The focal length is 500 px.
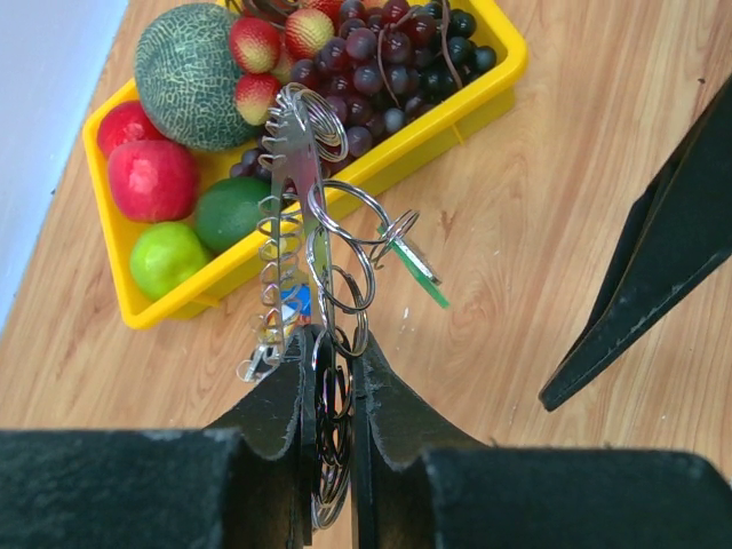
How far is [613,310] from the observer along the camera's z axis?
0.128 metres

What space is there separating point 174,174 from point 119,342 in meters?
0.197

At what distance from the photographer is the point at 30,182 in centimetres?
59.0

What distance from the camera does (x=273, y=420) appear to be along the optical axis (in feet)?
0.260

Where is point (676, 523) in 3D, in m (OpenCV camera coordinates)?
(0.020, 0.016, 0.033)

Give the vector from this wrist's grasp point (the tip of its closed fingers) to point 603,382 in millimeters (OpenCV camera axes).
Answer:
(155, 48, 161)

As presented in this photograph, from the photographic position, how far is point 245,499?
0.033 meters

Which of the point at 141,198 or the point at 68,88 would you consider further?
the point at 68,88

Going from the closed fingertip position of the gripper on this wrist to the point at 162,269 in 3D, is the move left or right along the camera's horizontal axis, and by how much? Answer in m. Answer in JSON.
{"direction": "left", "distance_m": 0.159}

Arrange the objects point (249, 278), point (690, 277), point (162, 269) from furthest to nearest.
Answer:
point (249, 278), point (162, 269), point (690, 277)

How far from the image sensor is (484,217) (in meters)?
0.365

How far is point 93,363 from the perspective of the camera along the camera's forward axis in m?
0.501

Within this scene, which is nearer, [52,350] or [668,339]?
[668,339]

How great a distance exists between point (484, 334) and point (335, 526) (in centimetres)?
26.1

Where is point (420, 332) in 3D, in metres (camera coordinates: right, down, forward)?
(0.039, 0.042, 0.365)

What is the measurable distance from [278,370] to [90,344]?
488mm

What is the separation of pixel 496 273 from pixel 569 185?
0.077 metres

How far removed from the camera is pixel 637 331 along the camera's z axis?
127 mm

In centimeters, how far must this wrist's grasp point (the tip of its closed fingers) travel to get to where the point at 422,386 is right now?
22.1

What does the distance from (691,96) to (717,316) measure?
0.467 feet

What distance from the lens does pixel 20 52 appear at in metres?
0.548

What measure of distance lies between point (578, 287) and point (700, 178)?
0.775 ft

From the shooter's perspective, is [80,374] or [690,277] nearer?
[690,277]

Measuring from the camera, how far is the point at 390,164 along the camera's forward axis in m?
0.364

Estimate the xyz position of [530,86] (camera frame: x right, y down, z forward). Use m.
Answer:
(0.121, -0.139, 0.373)

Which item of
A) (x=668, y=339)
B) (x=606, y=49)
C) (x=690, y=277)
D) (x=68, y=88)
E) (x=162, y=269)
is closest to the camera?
(x=690, y=277)

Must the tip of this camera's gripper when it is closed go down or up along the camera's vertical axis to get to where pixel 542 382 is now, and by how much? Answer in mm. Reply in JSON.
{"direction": "down", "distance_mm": 51}
